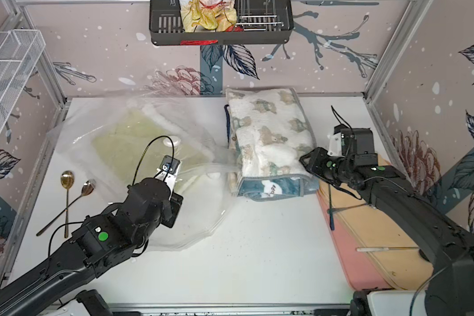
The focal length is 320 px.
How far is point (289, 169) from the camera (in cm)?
86.4
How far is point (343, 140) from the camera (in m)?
0.72
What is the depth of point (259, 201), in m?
0.90
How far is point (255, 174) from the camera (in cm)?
86.6
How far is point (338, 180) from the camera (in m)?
0.75
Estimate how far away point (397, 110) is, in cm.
112.3
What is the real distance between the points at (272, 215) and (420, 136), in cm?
53.9
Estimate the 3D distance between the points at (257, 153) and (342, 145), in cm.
23.0
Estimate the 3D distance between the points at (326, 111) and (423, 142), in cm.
30.7
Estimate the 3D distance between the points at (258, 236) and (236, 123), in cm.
32.0
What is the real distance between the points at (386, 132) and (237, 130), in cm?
62.9
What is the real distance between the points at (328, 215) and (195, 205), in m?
0.38
